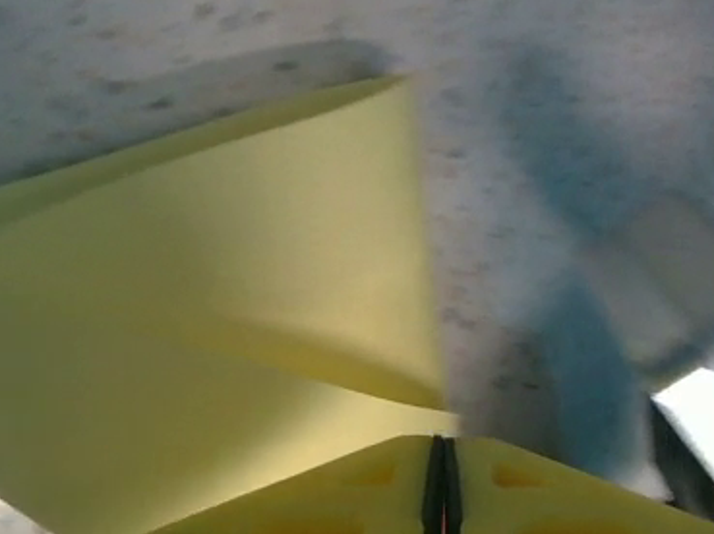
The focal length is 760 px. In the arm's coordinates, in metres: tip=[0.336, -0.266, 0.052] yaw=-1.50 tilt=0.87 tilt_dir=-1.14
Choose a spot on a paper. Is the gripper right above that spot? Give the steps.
Paper: pixel (138, 333)
Spot straight below the gripper: (274, 385)
Error right in the picture ≈ -0.021 m
Error up in the picture ≈ 0.015 m
Picture right, in the arm's axes = (cos(yaw), sin(yaw)) = (cos(-1.50), sin(-1.50)) = (0.071, -0.997)
Picture up, in the arm's axes = (-sin(yaw), cos(yaw)) = (0.997, 0.071)
Move = error right × picture right + error up × picture up = -0.021 × (0.071, -0.997) + 0.015 × (0.997, 0.071) = (0.013, 0.022) m
New position = tip + move = (0.336, -0.266) + (0.013, 0.022) = (0.349, -0.244) m
Length of the move = √(0.013² + 0.022²) = 0.026 m
Lined up (within 0.02 m)? 0.026 ≥ 0.02, so no
